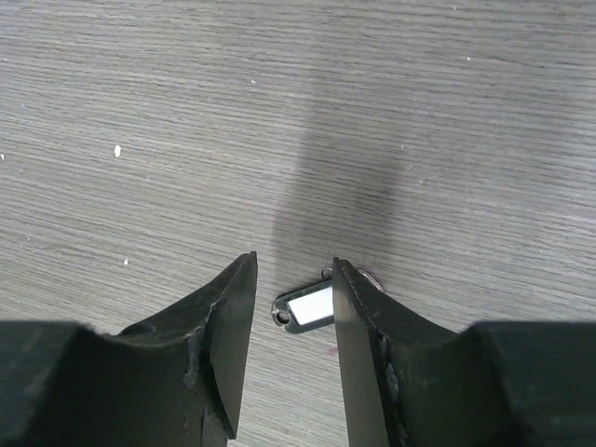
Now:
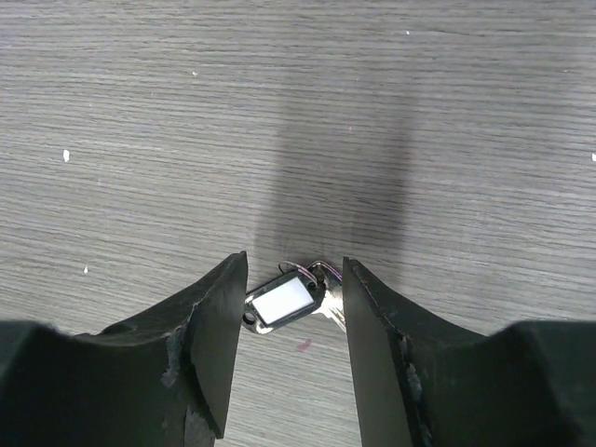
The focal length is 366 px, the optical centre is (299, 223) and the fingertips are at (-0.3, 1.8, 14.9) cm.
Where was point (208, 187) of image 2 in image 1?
[256, 191]
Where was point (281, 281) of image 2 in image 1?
[322, 286]
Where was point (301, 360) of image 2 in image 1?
[331, 363]
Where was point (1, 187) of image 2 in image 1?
[50, 177]
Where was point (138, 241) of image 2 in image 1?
[180, 238]
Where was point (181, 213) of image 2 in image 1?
[226, 214]
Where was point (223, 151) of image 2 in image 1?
[274, 158]
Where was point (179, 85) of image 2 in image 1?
[236, 91]
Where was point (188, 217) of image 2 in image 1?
[233, 219]
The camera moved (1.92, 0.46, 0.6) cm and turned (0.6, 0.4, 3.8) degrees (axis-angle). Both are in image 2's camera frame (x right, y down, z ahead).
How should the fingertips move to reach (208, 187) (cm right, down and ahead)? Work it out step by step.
Match in image 1: (256, 191)
Lens distortion: small
With the camera's turn undone = (256, 191) rotated by (-0.6, -0.4, -3.8) degrees = (252, 198)
Shift in x = 252 - 208 = 44 px
Pixels from centre = 252 - 299 = -47 px
Depth = (focal length * move right - pixels from centre * move ahead) / shift = (366 * 1.92 - (-47) * 0.6) / 44 = (702.72 - (-28.2)) / 44 = 730.92 / 44 = 16.6 cm
Right of the camera = (x - centre x) * depth / focal length = (208 - 299) * 16.6 / 366 = -4.1 cm
Down from the camera = (y - centre y) * depth / focal length = (187 - 223) * 16.6 / 366 = -1.6 cm
Offset = (right, down, depth) - fingertips = (-4.1, -1.6, 16.6) - (-0.3, 1.8, 14.9) = (-3.8, -3.4, 1.7) cm
Would the fingertips close on that exact spot? no
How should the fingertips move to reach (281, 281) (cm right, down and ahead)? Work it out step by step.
Match in image 1: (322, 286)
Lens distortion: small
With the camera's turn undone = (322, 286) rotated by (-0.6, -0.4, -3.8) degrees = (324, 288)
Shift in x = 324 - 281 = 43 px
Pixels from centre = 324 - 299 = 25 px
Depth = (focal length * move right - pixels from centre * move ahead) / shift = (366 * 1.92 - 25 * 0.6) / 43 = (702.72 - 15) / 43 = 687.72 / 43 = 16.0 cm
Right of the camera = (x - centre x) * depth / focal length = (281 - 299) * 16.0 / 366 = -0.8 cm
Down from the camera = (y - centre y) * depth / focal length = (281 - 223) * 16.0 / 366 = 2.5 cm
Offset = (right, down, depth) - fingertips = (-0.8, 2.5, 16.0) - (-0.3, 1.8, 14.9) = (-0.5, 0.7, 1.1) cm
Would the fingertips close on that exact spot? maybe
